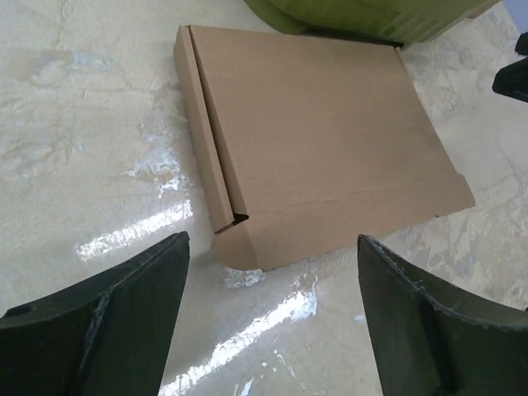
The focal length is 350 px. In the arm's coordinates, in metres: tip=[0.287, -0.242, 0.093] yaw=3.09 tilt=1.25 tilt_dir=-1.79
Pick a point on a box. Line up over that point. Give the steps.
Box: pixel (319, 151)
Going straight down, the gripper lands at: (239, 256)
Offset right in the image ~ 0.050 m
Offset up in the image ~ 0.072 m
Image right, in the arm's axes = (cos(yaw), sin(yaw)) = (cos(3.09), sin(3.09)) = (-0.999, 0.052)
Image up, in the arm's axes = (-sin(yaw), cos(yaw)) = (-0.052, -0.999)
Move = offset right * image right + offset up * image up = 0.050 * (-0.999, 0.052) + 0.072 * (-0.052, -0.999) = (-0.054, -0.069) m
Goal = tip + move = (0.287, -0.242) + (-0.054, -0.069) = (0.233, -0.311) m
Length of the move = sqrt((-0.054)**2 + (-0.069)**2) = 0.088 m
Already lined up (within 0.02 m)? 0.088 >= 0.02, so no
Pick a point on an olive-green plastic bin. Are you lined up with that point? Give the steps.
Olive-green plastic bin: pixel (407, 5)
Going straight down, the gripper lands at: (239, 256)
Offset right in the image ~ 0.118 m
Offset up in the image ~ 0.203 m
Image right, in the arm's axes = (cos(yaw), sin(yaw)) = (cos(3.09), sin(3.09)) = (-0.999, 0.052)
Image up, in the arm's axes = (-sin(yaw), cos(yaw)) = (-0.052, -0.999)
Move = offset right * image right + offset up * image up = 0.118 * (-0.999, 0.052) + 0.203 * (-0.052, -0.999) = (-0.128, -0.197) m
Goal = tip + move = (0.287, -0.242) + (-0.128, -0.197) = (0.159, -0.439) m
Length of the move = sqrt((-0.128)**2 + (-0.197)**2) = 0.235 m
Lined up (within 0.02 m)? 0.235 >= 0.02, so no
